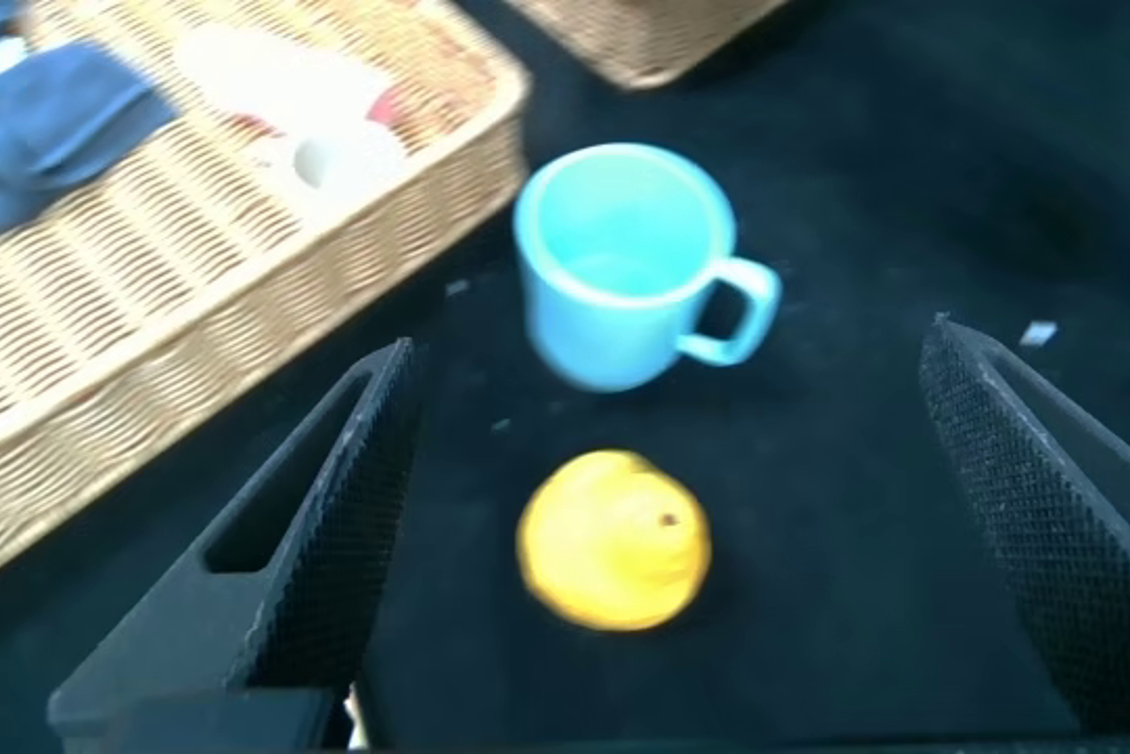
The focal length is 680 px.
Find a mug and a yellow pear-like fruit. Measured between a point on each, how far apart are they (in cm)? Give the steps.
Mug: at (622, 212), depth ≈ 30.9 cm
Yellow pear-like fruit: at (614, 530), depth ≈ 23.9 cm
Gap across the image ≈ 12.9 cm
Depth gap = 30.9 - 23.9 = 7.0 cm
Total distance = √(gap across the image² + depth gap²) = √(12.9² + 7.0²) = 14.7 cm
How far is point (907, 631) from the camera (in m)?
0.295
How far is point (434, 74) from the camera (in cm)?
37.8
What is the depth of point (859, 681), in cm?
28.4
